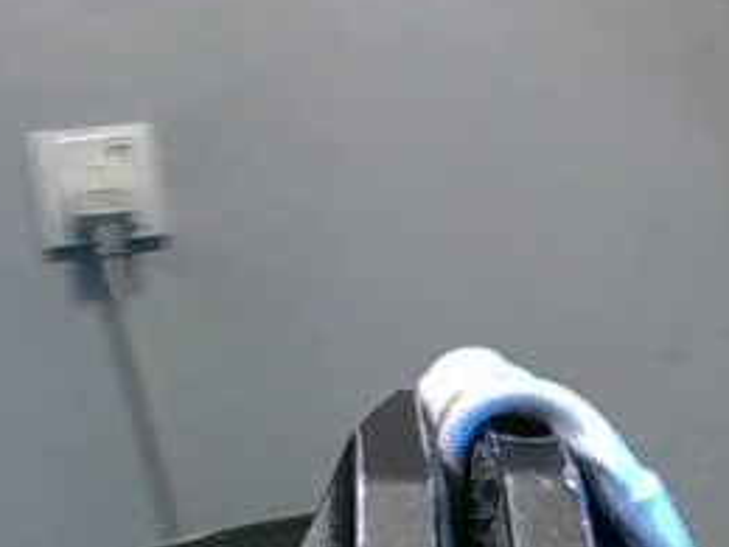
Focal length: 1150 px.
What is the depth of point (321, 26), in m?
0.88
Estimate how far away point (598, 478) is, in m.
0.09
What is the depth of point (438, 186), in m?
0.88
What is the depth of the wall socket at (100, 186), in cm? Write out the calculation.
Physical span ≈ 8.7 cm
Opposite edges: (36, 195), (161, 179)
Span in pixels = √((161 - 36)² + (195 - 179)²) = 126 px
Distance from the camera = focal length × physical span / span in pixels = 1150 × 8.7 / 126 = 79.4 cm
